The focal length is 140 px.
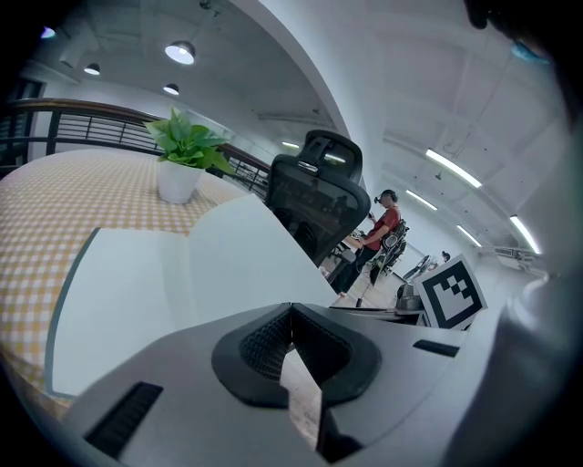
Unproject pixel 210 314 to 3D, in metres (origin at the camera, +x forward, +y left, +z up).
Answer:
(0.134, 0.092, -0.093)

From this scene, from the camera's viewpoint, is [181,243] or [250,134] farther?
[250,134]

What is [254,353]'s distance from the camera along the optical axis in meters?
0.06

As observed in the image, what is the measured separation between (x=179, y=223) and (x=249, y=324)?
0.26 meters

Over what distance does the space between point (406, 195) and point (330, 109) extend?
4543 mm

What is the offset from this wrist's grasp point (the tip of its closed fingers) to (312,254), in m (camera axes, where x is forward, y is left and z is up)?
(0.508, -0.095, -0.040)

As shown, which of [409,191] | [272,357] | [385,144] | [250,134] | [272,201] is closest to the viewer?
[272,357]

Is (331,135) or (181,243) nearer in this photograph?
(181,243)

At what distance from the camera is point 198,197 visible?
370 millimetres

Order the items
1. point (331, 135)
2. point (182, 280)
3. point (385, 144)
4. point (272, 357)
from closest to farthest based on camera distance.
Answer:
point (272, 357)
point (182, 280)
point (331, 135)
point (385, 144)

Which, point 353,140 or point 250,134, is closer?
point 353,140

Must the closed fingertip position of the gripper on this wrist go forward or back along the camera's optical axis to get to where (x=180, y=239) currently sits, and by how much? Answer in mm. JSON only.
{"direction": "forward", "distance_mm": 76}

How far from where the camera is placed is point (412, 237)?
159.37 inches

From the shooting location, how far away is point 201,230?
244mm

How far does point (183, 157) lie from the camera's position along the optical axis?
22.0cm

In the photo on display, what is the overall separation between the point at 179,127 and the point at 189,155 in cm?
6.4

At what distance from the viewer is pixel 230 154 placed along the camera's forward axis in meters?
1.03

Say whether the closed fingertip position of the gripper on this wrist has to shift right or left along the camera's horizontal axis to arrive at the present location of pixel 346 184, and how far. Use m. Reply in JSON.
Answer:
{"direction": "right", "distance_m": 0.184}

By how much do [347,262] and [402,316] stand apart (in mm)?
670

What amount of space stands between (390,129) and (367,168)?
3.835 ft

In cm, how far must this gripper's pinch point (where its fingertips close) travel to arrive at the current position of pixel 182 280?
13.8

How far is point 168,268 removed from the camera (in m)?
0.13

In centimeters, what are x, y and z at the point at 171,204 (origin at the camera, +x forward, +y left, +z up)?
(26.1, 27.8, 7.0)

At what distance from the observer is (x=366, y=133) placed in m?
2.20

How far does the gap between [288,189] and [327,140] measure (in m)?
0.27

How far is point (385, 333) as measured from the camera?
5.1 cm

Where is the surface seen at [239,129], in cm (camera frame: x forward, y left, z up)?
(441.4, 198.6, 407.0)
